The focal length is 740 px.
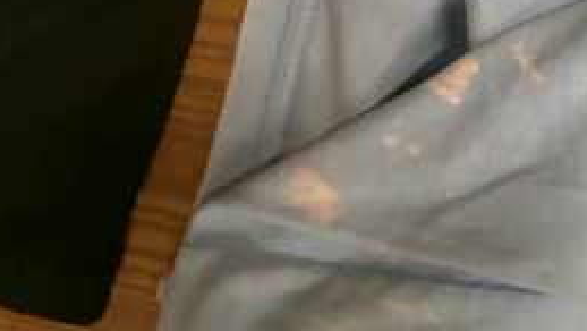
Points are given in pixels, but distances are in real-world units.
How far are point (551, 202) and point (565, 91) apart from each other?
1.24 inches

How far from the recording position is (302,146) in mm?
239

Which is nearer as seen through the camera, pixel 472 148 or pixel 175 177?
pixel 472 148

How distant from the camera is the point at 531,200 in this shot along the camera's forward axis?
0.206 meters

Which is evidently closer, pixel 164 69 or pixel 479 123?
pixel 479 123

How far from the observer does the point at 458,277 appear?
8.40 inches

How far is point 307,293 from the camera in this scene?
0.224 m

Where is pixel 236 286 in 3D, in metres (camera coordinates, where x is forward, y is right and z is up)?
(0.227, -0.017, -0.037)

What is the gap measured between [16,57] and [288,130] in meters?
0.089

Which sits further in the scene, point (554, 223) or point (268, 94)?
point (268, 94)

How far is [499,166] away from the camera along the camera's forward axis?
209 mm

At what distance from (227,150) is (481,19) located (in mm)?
91

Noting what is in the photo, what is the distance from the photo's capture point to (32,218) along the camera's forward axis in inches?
9.83

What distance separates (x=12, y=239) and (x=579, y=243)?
0.591 ft

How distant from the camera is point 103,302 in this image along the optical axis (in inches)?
9.98

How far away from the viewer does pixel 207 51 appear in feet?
0.792

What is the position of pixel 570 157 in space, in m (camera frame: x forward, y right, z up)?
(0.202, 0.078, 0.002)

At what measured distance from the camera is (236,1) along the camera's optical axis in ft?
0.780

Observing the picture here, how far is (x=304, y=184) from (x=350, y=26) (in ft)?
0.174

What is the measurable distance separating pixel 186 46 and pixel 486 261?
0.378 feet

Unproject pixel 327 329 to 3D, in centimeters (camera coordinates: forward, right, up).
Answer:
(22.0, 1.1, -4.9)
